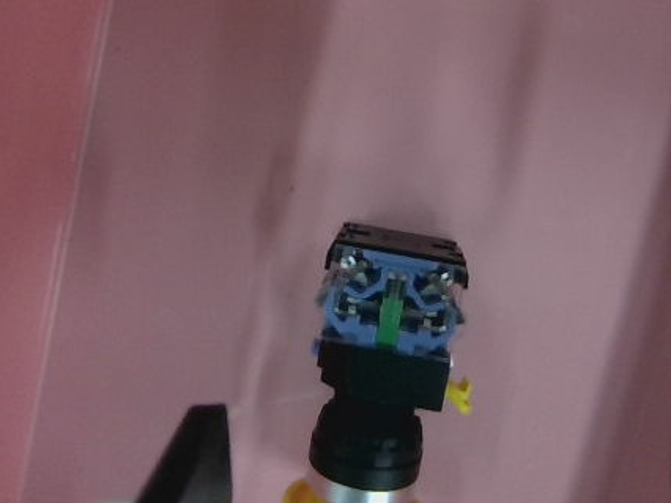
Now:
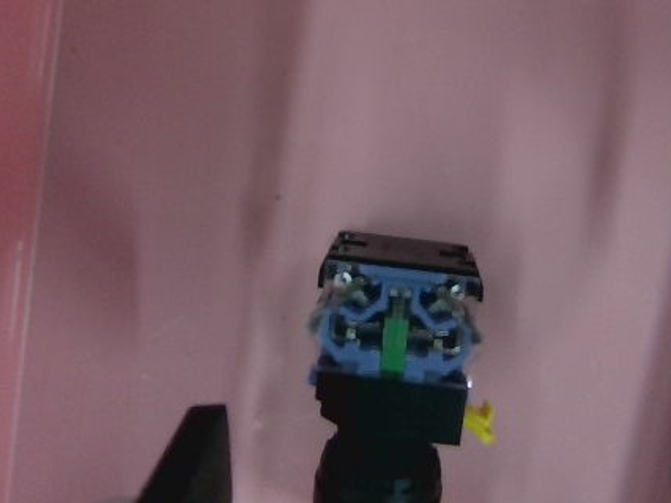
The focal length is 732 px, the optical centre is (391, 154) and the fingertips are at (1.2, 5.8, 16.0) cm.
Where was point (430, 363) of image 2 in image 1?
[420, 339]
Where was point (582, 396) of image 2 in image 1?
[549, 378]
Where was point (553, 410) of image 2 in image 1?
[524, 389]
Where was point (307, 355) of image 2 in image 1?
[312, 328]
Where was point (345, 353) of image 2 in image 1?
[346, 326]
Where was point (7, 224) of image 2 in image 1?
[48, 208]
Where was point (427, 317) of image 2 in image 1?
[419, 299]
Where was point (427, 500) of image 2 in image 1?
[410, 459]
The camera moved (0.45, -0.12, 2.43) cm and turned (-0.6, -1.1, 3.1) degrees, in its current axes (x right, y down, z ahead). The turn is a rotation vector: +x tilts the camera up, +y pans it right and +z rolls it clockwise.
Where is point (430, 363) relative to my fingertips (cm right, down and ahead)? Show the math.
In image 1: (420, 339)
Lens distortion: small
Without the rotation = (420, 339) rotated by (0.6, 1.1, -3.1) degrees = (444, 329)
Shift in y = 329 − 363 = -34 px
Pixels from centre = 329 − 154 = 175 px
Depth = (focal length × move down − pixels from centre × move ahead) ÷ shift = (732 × (-0.12) − 175 × 2.43) ÷ (-34) = (-87.84 − 425.25) ÷ (-34) = -513.09 ÷ (-34) = 15.1 cm
Right of the camera = (x − centre x) × depth ÷ focal length = (430 − 391) × 15.1 ÷ 732 = 0.8 cm
Down from the camera = (y − centre y) × depth ÷ focal length = (363 − 154) × 15.1 ÷ 732 = 4.3 cm
Offset = (right, down, depth) − fingertips = (0.8, 4.3, 15.1) − (1.2, 5.8, 16.0) = (-0.4, -1.5, -0.9) cm
Between the fingers? maybe
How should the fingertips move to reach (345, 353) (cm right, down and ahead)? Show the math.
In image 1: (346, 326)
Lens distortion: small
Without the rotation = (346, 326) rotated by (0.6, 1.1, -3.1) degrees = (369, 320)
Shift in y = 320 − 353 = -33 px
Pixels from centre = 320 − 154 = 166 px
Depth = (focal length × move down − pixels from centre × move ahead) ÷ shift = (732 × (-0.12) − 166 × 2.43) ÷ (-33) = (-87.84 − 403.38) ÷ (-33) = -491.22 ÷ (-33) = 14.9 cm
Right of the camera = (x − centre x) × depth ÷ focal length = (345 − 391) × 14.9 ÷ 732 = -0.9 cm
Down from the camera = (y − centre y) × depth ÷ focal length = (353 − 154) × 14.9 ÷ 732 = 4.1 cm
Offset = (right, down, depth) − fingertips = (-0.9, 4.1, 14.9) − (1.2, 5.8, 16.0) = (-2.1, -1.7, -1.1) cm
Between the fingers? no
